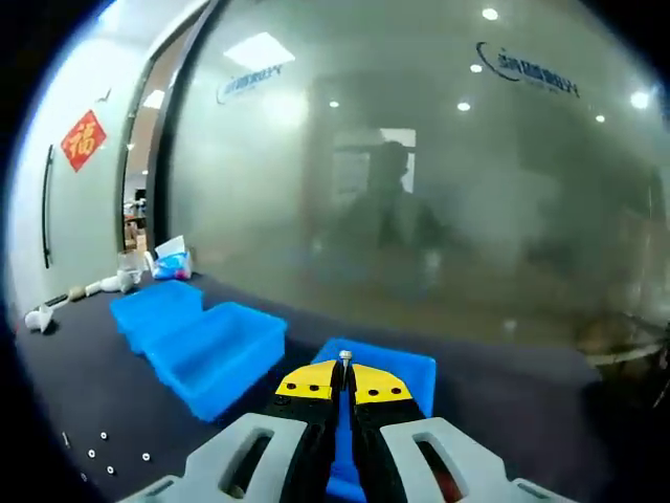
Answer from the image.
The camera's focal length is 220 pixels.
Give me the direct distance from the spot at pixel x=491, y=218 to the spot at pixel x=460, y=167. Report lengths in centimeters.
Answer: About 9.4 centimeters.
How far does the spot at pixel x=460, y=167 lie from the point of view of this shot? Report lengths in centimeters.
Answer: About 29.0 centimeters.
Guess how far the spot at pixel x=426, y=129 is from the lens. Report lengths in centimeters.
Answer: About 29.4 centimeters.
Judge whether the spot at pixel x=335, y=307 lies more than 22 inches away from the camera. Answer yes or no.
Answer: No.
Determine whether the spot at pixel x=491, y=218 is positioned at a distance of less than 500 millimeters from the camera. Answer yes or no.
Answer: Yes.
